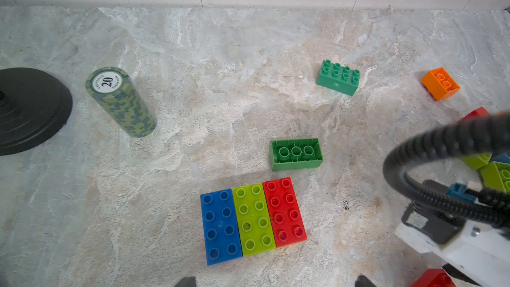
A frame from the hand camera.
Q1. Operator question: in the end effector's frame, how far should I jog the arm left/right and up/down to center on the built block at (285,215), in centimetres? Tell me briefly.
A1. Shift 1.0 cm to the right and 3.8 cm down.

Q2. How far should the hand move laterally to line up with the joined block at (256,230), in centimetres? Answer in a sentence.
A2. The side offset from the fingertips to the joined block at (256,230) works out to 1.8 cm to the left.

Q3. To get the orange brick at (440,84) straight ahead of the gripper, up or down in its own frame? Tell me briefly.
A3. You'd move up.

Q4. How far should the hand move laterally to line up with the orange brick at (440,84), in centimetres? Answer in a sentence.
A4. The side offset from the fingertips to the orange brick at (440,84) works out to 27.0 cm to the right.

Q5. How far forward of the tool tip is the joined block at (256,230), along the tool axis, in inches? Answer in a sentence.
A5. Along the gripper's pointing direction, the joined block at (256,230) lies ahead of the fingertips by 3.2 in.

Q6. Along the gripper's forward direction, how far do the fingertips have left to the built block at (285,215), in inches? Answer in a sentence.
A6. The fingertips would come level with the built block at (285,215) after a forward move of 3.7 in.

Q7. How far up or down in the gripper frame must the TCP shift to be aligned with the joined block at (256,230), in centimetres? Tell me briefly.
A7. The gripper should go 4.4 cm down.

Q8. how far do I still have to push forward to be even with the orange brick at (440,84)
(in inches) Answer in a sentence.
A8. The approach-axis offset between the TCP and the orange brick at (440,84) is 11.2 in.

